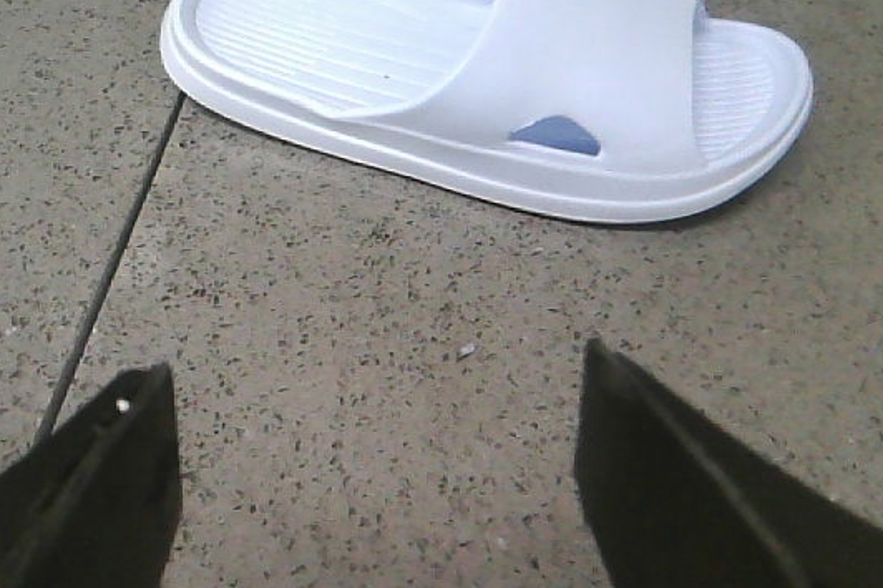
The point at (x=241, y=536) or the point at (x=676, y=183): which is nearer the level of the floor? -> the point at (x=241, y=536)
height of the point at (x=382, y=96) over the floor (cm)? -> around 2.0 cm
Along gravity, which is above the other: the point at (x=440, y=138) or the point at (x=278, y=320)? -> the point at (x=440, y=138)
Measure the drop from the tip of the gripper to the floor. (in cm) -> around 11.7 cm
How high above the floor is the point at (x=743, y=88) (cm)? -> around 2.4 cm
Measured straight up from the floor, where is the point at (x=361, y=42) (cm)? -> around 2.1 cm
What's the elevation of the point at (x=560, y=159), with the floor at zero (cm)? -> around 2.3 cm
